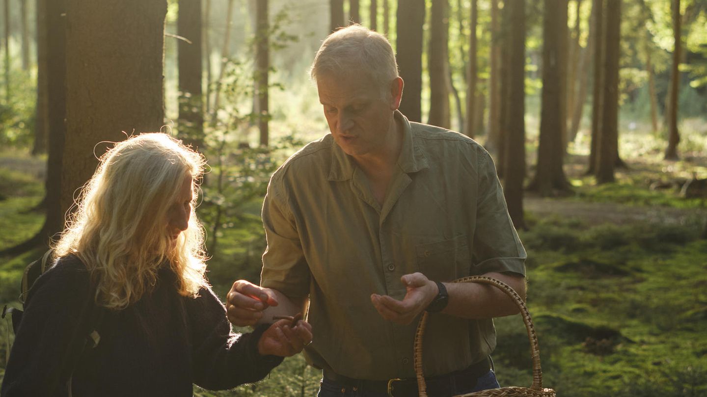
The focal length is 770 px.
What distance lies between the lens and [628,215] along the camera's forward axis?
631 inches

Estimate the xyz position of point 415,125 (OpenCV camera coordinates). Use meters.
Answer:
(0.24, -0.29, 3.05)

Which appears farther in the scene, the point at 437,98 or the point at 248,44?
the point at 437,98

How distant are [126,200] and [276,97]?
1844 inches

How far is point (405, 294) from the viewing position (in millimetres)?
2723

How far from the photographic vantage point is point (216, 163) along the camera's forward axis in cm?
997

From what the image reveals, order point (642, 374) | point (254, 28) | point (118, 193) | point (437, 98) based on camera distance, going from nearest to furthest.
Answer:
point (118, 193) → point (642, 374) → point (437, 98) → point (254, 28)

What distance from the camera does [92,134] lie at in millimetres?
4230

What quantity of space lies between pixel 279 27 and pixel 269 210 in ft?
23.7

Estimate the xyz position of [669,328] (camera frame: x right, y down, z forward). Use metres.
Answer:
(3.24, 1.34, 7.93)

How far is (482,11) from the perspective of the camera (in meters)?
37.3

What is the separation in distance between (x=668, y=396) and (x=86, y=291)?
4845 millimetres

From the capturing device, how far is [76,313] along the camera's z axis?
248 centimetres

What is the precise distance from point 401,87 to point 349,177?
395 millimetres

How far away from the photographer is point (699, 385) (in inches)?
239

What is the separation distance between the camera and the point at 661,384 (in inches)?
243

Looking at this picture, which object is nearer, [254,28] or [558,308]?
[558,308]

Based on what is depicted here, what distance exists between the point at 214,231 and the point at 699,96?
5407 cm

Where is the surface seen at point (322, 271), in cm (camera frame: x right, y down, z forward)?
(-11, 27, 284)

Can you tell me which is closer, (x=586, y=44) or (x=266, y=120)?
(x=266, y=120)

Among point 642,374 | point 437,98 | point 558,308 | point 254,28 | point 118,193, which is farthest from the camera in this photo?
point 254,28

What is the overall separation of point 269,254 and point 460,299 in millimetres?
782

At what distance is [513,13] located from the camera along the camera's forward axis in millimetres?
13617
